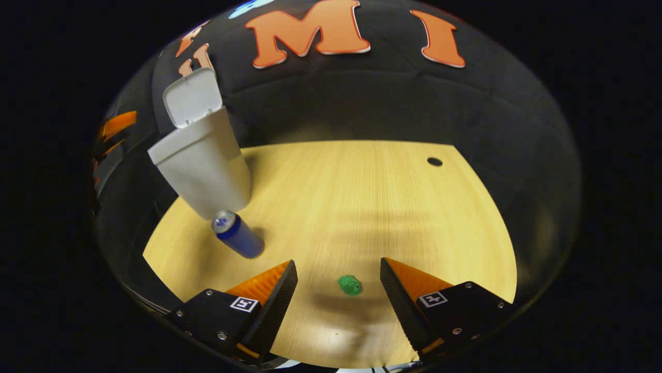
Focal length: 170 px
Query: What's the camera depth reading for pixel column 360, row 121?
Result: 49.4 cm
Query: Give me the depth of pixel column 403, row 163.
Result: 43.4 cm
Query: Guess how far pixel column 438, row 110 is from the lens.
Result: 40.3 cm
